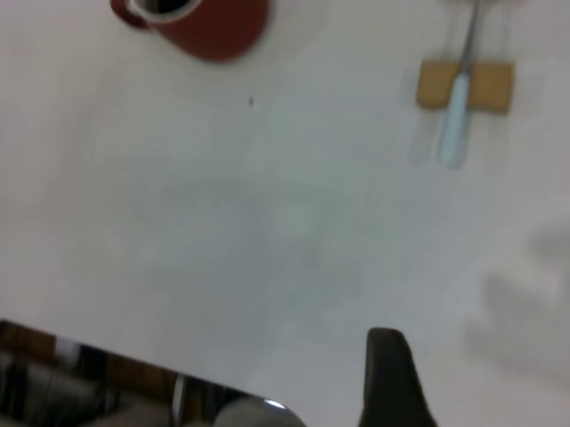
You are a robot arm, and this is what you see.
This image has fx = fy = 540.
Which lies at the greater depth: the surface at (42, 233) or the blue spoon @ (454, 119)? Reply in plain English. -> I think the surface at (42, 233).
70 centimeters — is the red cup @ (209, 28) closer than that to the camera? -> yes
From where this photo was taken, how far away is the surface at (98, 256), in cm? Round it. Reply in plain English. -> That's 51 centimeters.
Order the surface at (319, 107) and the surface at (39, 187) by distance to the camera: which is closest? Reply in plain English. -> The surface at (319, 107) is in front.
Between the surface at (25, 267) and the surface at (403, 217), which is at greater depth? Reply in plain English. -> I think the surface at (25, 267).
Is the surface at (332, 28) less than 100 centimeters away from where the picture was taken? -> yes
